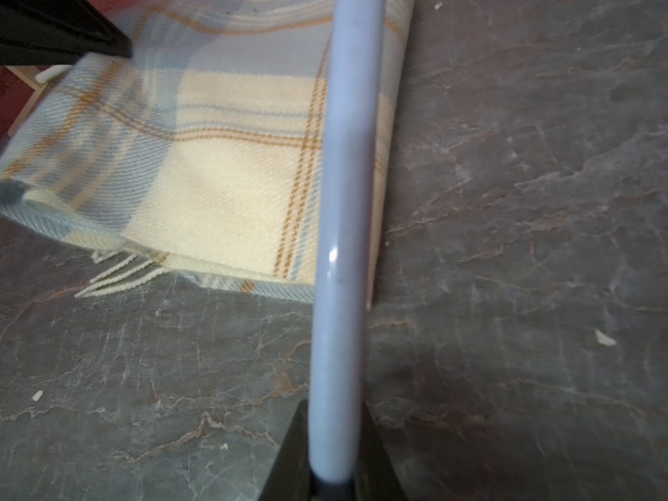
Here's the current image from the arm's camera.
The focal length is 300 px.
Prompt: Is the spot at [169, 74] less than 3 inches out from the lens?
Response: no

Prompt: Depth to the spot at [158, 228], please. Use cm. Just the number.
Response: 16.7

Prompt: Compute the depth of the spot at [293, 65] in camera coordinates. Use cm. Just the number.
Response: 17.6

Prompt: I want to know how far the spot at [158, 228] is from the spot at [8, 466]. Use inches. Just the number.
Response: 6.8

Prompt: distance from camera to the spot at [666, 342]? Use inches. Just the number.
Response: 4.4

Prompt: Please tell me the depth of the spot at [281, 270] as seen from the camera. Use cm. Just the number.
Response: 14.3

